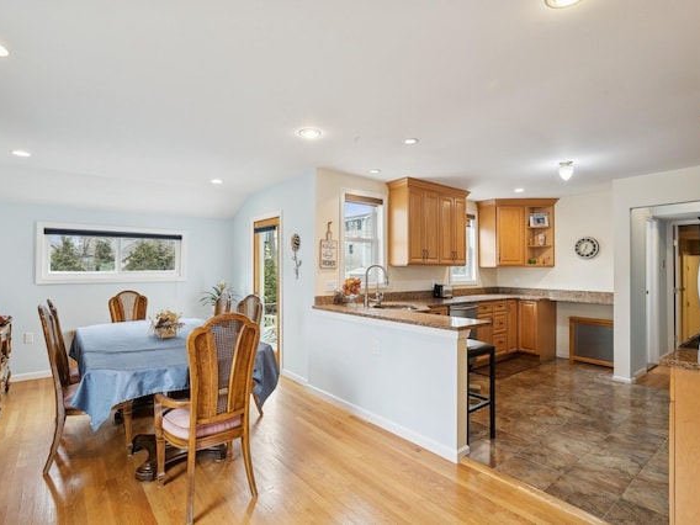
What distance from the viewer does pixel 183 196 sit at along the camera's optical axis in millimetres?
5135

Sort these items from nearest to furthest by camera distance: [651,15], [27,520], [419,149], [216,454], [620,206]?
[651,15], [27,520], [216,454], [419,149], [620,206]

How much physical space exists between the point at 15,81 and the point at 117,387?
5.89 feet

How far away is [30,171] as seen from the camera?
398cm

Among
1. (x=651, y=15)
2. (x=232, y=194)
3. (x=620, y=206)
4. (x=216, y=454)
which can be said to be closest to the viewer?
(x=651, y=15)

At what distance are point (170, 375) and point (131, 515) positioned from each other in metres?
0.72

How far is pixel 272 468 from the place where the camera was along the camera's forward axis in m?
2.49

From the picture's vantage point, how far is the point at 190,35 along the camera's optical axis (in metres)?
1.71

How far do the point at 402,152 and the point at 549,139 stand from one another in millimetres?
1187

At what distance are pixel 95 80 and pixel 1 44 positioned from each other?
411mm

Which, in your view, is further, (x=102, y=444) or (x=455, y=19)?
(x=102, y=444)

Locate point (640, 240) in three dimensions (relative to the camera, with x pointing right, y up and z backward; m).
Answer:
(3.41, 0.25, -4.59)

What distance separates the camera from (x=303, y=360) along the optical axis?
4.18m

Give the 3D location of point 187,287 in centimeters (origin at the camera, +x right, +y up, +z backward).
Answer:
(-238, -37, -557)

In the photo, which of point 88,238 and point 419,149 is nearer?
point 419,149

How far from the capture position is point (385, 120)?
2720 mm

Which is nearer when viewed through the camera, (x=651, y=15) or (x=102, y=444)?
(x=651, y=15)

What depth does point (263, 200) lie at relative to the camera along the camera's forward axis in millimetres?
5021

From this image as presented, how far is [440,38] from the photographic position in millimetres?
1748

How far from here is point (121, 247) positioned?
512 centimetres

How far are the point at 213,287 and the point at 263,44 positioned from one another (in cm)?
456

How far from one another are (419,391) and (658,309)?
3.95 m

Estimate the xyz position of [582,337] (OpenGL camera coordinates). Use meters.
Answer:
(3.19, -1.02, -5.33)
